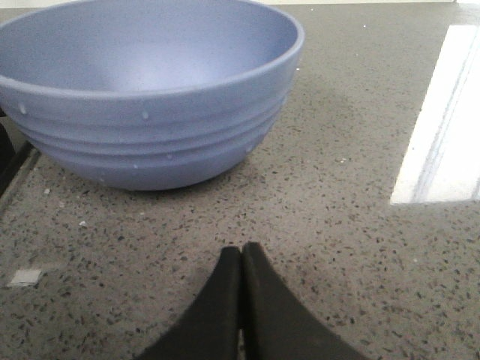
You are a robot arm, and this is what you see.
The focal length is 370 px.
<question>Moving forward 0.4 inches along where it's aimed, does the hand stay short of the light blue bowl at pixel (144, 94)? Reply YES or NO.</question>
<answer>YES.</answer>
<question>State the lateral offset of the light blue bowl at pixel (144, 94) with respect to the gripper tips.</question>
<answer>33 millimetres left.</answer>
